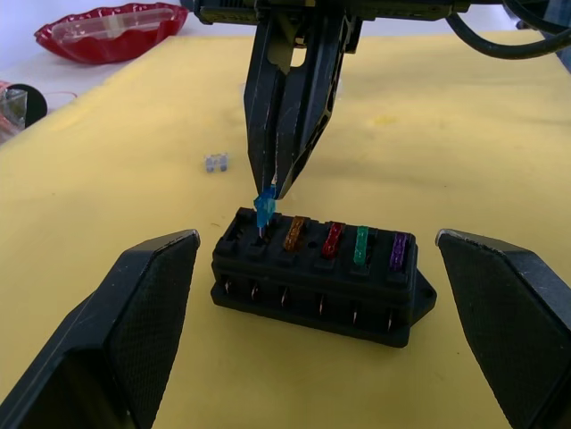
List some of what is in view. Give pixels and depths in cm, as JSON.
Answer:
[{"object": "blue fuse", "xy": [265, 210], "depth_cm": 16.6}, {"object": "fuse box", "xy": [316, 281], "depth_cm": 14.6}]

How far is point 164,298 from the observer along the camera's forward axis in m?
0.077

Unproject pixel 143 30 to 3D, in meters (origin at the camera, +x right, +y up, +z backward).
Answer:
(-0.214, 0.269, -0.511)

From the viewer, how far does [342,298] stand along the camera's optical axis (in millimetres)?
145

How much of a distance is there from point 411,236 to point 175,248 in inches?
4.32

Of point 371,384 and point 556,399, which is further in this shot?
point 371,384

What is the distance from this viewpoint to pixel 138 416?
0.065 meters

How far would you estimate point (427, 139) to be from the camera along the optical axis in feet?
0.887

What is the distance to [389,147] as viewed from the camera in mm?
266

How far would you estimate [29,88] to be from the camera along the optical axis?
0.369 meters

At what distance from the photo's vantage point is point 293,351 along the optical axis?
152mm

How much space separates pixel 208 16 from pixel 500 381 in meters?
0.167

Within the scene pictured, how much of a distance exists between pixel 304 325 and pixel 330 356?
0.017m

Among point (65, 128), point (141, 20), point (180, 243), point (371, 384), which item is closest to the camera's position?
point (180, 243)

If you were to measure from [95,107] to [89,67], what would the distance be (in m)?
0.190

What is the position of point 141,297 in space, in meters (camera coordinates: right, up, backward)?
(-0.028, -0.015, -0.066)

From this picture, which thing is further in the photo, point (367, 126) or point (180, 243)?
point (367, 126)

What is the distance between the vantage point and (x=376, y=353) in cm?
14.8
